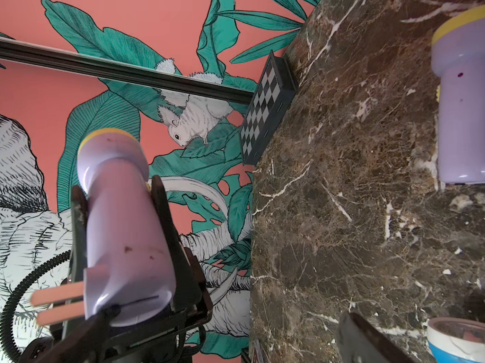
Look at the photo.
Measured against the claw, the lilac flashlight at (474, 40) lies right.
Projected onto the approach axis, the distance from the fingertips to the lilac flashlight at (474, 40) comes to 6 inches.
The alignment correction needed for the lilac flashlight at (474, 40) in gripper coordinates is 7 inches to the right and 4 inches up.
